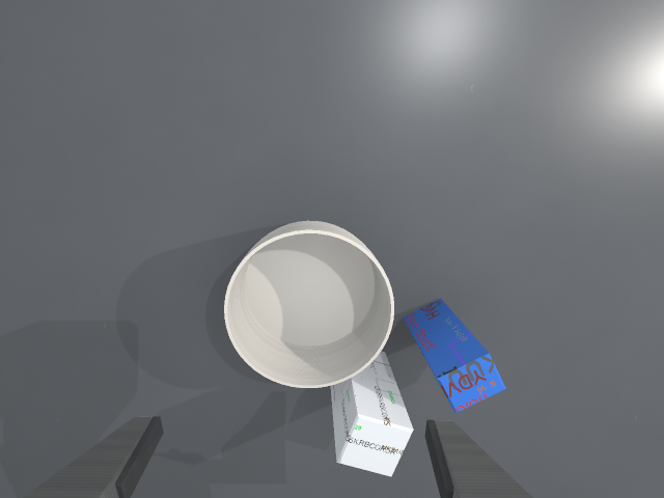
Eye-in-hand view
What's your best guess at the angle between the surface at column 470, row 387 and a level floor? 0 degrees
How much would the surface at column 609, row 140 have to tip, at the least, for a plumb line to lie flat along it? 90 degrees
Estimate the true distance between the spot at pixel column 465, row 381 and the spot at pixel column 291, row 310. 8.6 centimetres
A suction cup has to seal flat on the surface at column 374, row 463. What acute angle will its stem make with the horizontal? 90 degrees
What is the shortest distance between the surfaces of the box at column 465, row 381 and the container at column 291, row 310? 1.6 centimetres
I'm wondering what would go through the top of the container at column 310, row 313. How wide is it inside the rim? 6.7 centimetres
